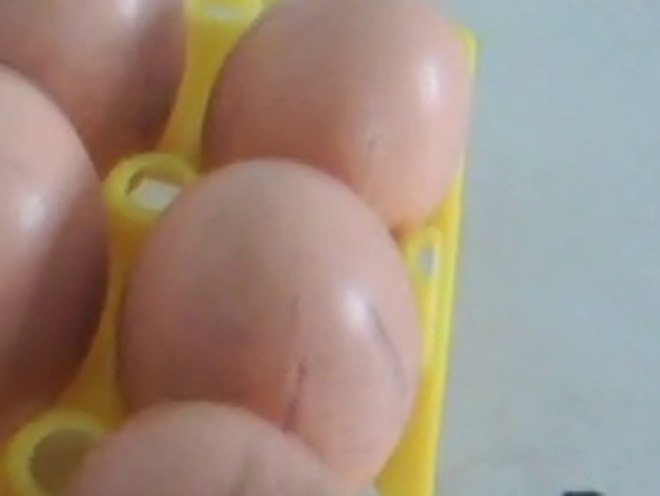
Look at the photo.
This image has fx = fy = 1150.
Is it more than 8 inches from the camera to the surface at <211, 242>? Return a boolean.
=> False
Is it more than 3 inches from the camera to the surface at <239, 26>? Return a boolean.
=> True
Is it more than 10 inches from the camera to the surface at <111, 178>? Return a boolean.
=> False
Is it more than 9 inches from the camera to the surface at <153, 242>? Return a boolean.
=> False
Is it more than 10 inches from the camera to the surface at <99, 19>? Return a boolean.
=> False
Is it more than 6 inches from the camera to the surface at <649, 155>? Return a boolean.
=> True
